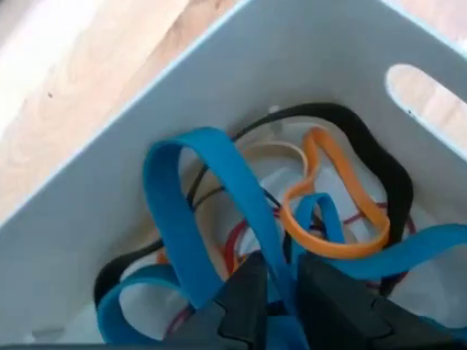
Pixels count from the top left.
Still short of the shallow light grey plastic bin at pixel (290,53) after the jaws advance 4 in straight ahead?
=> No.
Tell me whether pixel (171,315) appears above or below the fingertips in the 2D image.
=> In the 2D image, pixel (171,315) is below the fingertips.
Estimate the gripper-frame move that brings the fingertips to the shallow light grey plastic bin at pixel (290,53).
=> Shift 0.2 in to the right, 2.4 in up and 1.5 in forward.
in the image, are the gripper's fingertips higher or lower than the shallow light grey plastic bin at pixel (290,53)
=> In the image, the gripper's fingertips appear lower than the shallow light grey plastic bin at pixel (290,53).
